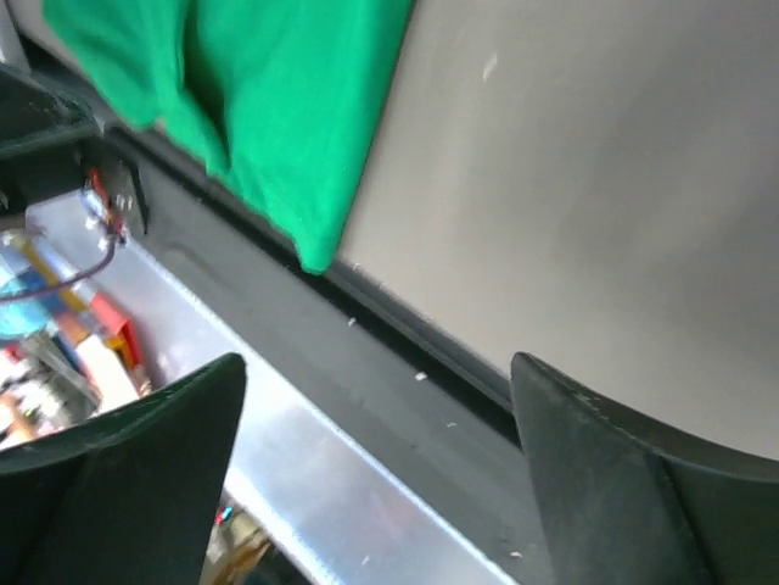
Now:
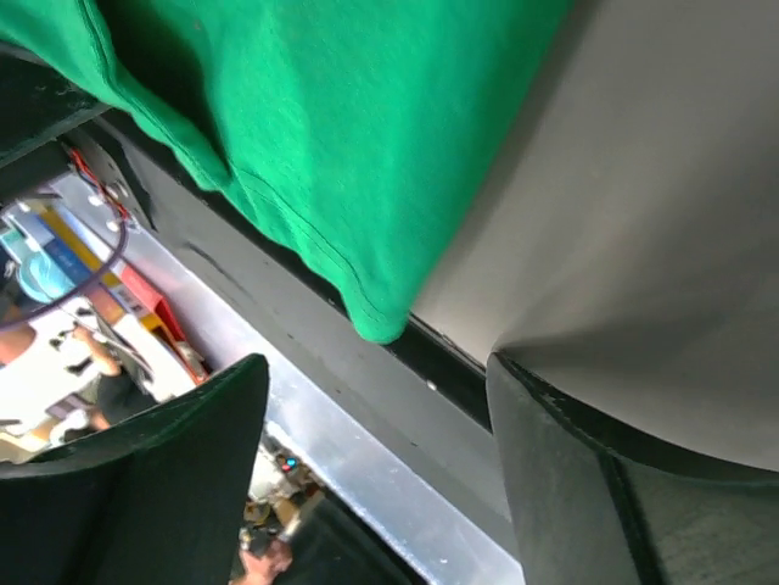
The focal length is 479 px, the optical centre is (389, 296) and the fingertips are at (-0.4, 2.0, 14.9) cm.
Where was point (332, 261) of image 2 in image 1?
[291, 209]
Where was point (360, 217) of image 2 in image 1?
[310, 178]
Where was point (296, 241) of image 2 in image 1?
[267, 204]
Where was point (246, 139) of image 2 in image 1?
[245, 139]
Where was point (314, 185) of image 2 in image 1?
[285, 162]
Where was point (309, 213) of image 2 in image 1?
[279, 181]
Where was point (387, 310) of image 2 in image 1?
[322, 235]
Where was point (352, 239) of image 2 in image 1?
[304, 193]
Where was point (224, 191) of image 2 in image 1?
[223, 176]
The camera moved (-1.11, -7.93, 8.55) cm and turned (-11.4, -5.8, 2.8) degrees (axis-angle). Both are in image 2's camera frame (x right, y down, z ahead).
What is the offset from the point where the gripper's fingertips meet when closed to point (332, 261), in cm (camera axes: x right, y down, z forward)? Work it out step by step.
Match in image 1: (291, 209)
Lens distortion: small
With the camera's turn undone = (291, 209) rotated by (11.4, 5.8, -2.8) degrees = (330, 112)
Parallax in y = 112 − 261 = -149 px
Pixels from centre = 112 − 296 = -184 px
Depth = (focal length × move down − pixels from centre × move ahead) ÷ parallax = (479 × (-7.93) − (-184) × 8.55) ÷ (-149) = (-3798.47 − (-1573.2)) ÷ (-149) = -2225.27 ÷ (-149) = 14.9 cm
Right of the camera = (x − centre x) × depth ÷ focal length = (332 − 389) × 14.9 ÷ 479 = -1.8 cm
Down from the camera = (y − centre y) × depth ÷ focal length = (261 − 296) × 14.9 ÷ 479 = -1.1 cm
From the fingertips = (right, down, depth) − fingertips = (-1.8, -1.1, 14.9) − (-0.4, 2.0, 14.9) = (-1.4, -3.1, 0.0) cm
Between the fingers? no
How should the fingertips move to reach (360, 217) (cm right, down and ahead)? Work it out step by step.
Match in image 1: (310, 178)
Lens distortion: small
With the camera's turn undone = (310, 178) rotated by (11.4, 5.8, -2.8) degrees = (347, 76)
Parallax in y = 76 − 217 = -141 px
Pixels from centre = 76 − 296 = -220 px
Depth = (focal length × move down − pixels from centre × move ahead) ÷ parallax = (479 × (-7.93) − (-220) × 8.55) ÷ (-141) = (-3798.47 − (-1881)) ÷ (-141) = -1917.47 ÷ (-141) = 13.6 cm
Right of the camera = (x − centre x) × depth ÷ focal length = (360 − 389) × 13.6 ÷ 479 = -0.8 cm
Down from the camera = (y − centre y) × depth ÷ focal length = (217 − 296) × 13.6 ÷ 479 = -2.2 cm
From the fingertips = (right, down, depth) − fingertips = (-0.8, -2.2, 13.6) − (-0.4, 2.0, 14.9) = (-0.4, -4.2, -1.3) cm
Between the fingers? no
